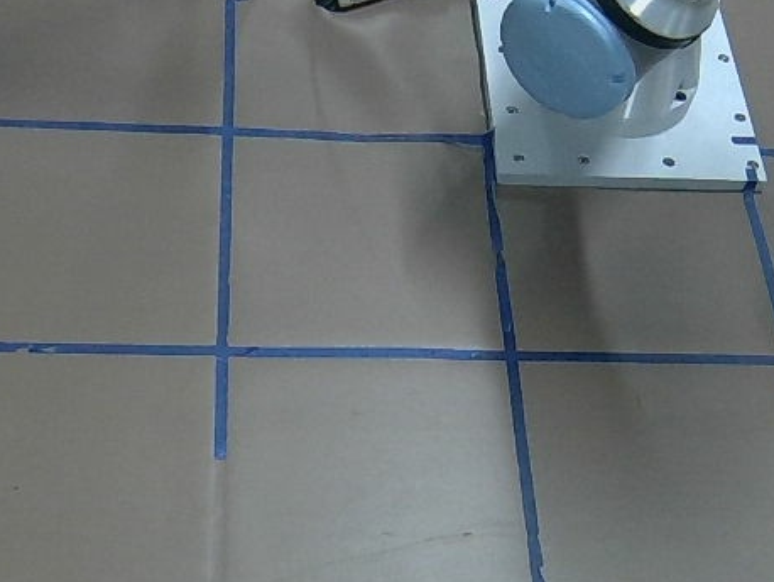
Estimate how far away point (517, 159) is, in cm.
108.0
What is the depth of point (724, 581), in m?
0.887
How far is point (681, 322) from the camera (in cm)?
100.3
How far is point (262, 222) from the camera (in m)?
1.035
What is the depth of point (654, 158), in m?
1.085
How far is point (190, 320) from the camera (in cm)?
98.8
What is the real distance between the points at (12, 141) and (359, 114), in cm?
32.1
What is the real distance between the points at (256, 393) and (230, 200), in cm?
20.1
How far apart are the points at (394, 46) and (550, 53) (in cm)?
28.2
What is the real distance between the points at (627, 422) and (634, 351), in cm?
7.3
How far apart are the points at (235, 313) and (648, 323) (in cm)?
35.0
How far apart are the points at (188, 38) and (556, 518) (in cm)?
60.1
